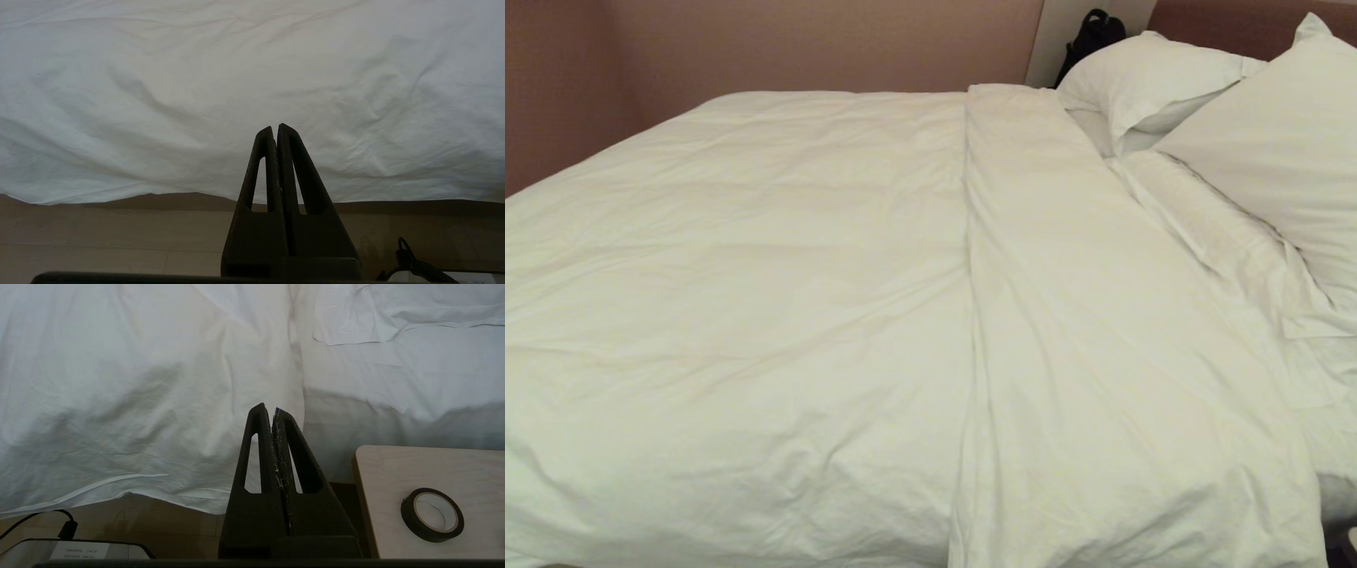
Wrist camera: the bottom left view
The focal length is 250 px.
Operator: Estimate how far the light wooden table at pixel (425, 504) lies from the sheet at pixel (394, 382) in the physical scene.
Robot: 163 mm.
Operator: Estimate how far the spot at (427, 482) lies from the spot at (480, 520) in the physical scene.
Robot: 62 mm.
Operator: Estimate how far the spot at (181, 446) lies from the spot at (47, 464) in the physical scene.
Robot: 174 mm.
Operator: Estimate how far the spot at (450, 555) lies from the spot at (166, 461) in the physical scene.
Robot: 333 mm.
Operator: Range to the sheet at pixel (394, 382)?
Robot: 350 mm.
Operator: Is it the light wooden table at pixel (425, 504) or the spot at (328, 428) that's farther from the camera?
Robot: The spot at (328, 428).
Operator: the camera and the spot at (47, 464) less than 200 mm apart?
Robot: Nope.
